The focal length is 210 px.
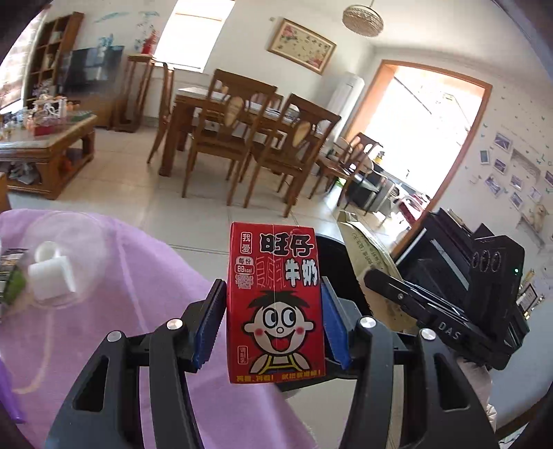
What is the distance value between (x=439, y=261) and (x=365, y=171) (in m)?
1.52

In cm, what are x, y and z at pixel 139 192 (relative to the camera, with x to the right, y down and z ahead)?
(-102.3, -29.8, 140.7)

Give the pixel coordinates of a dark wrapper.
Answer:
(9, 276)

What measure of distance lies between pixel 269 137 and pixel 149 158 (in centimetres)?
121.2

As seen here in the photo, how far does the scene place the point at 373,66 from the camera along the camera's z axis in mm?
2533

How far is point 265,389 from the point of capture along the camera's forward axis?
0.16 m

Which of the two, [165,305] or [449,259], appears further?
[449,259]

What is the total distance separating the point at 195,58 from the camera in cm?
222.8

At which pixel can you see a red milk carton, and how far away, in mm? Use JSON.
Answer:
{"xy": [275, 301], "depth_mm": 103}

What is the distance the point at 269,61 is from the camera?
2492 mm

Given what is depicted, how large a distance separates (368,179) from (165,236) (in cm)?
259.6

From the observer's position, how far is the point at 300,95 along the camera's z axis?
2939mm

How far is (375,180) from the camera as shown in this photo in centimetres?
266.0

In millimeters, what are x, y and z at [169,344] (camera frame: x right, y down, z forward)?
(-36, 41, 62)

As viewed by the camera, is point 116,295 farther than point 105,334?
Yes

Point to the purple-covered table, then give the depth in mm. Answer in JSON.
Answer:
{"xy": [121, 287], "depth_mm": 182}

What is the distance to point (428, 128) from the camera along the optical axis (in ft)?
10.52

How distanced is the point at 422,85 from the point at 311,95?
2.00 m

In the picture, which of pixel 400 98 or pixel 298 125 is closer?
pixel 298 125

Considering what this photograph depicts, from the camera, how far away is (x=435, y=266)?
1.25m
